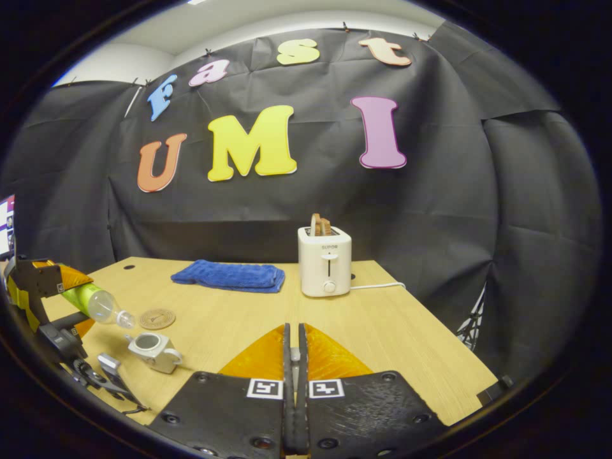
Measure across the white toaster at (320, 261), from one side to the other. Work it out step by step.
Actual size ≈ 12.4 cm
Edge pixels: (298, 262), (350, 261)
Size in the image = sqrt((350 - 298)^2 + (262 - 261)^2) = 52 px
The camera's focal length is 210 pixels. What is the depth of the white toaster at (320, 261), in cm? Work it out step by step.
Distance from the camera = focal length * actual size / size in the image = 210 * 12.4 / 52 = 50.1 cm
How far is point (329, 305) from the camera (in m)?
0.463
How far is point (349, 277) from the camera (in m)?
0.501
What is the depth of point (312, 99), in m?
0.568
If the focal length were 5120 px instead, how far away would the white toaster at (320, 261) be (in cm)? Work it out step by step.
Distance from the camera = focal length * actual size / size in the image = 5120 * 12.4 / 52 = 1220.9 cm
